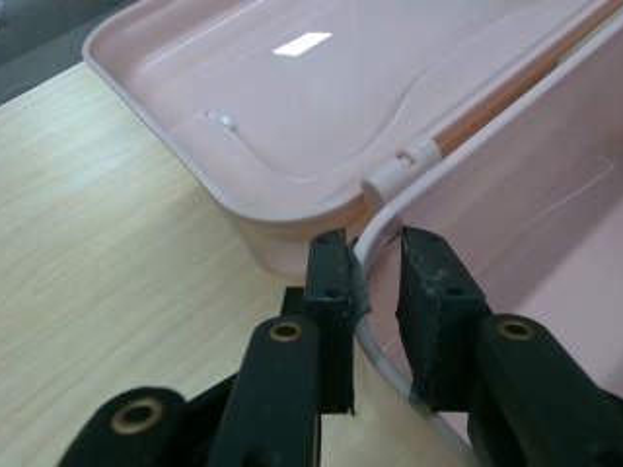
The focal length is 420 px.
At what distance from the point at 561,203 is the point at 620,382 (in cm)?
9.6

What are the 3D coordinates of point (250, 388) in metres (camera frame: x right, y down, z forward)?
(-0.008, 0.021, 0.058)

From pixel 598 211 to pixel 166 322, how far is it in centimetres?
24.3

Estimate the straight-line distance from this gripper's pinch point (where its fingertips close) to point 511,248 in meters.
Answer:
0.14

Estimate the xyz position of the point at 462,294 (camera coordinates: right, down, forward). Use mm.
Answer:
(27, 11, 73)

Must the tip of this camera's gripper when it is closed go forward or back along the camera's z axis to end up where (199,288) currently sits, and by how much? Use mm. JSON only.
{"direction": "forward", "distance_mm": 123}

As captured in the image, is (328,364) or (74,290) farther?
(74,290)

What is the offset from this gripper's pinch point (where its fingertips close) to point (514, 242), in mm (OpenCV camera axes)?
(91, -3, 106)

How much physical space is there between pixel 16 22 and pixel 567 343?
6.122 ft

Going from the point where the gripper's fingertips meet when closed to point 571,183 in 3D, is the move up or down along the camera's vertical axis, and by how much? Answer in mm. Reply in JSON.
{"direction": "up", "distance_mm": 35}

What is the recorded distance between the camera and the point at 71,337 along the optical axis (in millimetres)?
233

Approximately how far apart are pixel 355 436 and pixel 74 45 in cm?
158.4

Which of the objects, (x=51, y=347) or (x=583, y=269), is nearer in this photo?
(x=583, y=269)

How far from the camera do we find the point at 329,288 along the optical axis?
0.08 metres

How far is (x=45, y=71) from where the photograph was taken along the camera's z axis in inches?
53.00

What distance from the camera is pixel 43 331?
0.780ft

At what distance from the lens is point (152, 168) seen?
0.28 metres

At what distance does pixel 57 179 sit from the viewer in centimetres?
28.9

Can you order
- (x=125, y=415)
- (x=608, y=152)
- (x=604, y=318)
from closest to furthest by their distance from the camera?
1. (x=125, y=415)
2. (x=604, y=318)
3. (x=608, y=152)

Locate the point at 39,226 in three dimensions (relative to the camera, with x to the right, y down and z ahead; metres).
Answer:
(-0.168, -0.004, 0.272)

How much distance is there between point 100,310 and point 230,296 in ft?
0.24

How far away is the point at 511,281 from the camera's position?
210mm

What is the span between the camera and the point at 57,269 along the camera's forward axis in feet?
0.84

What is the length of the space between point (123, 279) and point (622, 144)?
29.3 centimetres

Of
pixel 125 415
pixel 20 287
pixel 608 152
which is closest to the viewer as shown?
pixel 125 415

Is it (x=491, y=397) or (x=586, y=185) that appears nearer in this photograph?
(x=491, y=397)

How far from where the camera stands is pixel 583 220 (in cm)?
22.1
